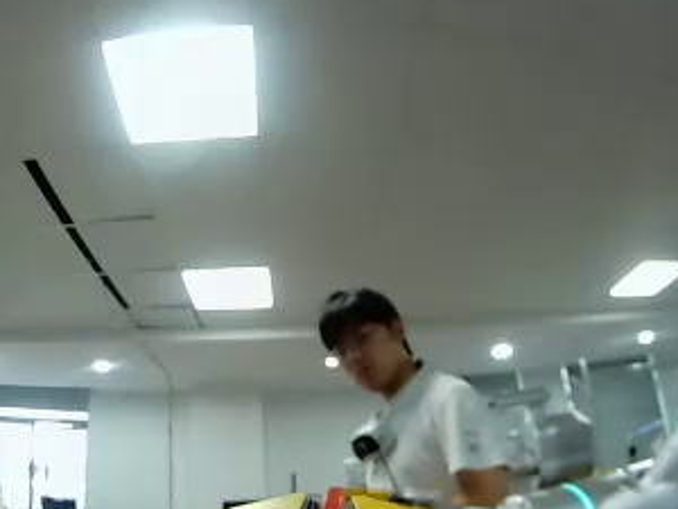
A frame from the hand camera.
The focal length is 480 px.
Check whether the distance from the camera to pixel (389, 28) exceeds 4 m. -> Nope
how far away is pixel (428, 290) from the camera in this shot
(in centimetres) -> 368.9 cm
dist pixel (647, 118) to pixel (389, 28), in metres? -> 1.503 m
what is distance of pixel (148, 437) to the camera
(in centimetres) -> 449.2 cm
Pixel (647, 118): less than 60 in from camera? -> Nope
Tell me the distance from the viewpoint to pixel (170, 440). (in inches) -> 176.7 in
